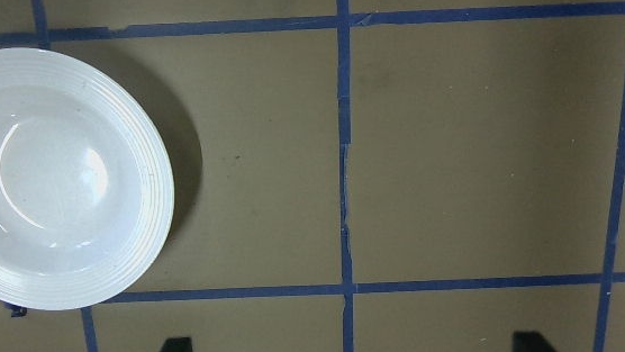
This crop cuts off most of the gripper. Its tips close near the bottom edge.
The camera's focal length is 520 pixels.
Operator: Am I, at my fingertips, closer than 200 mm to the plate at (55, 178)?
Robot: no
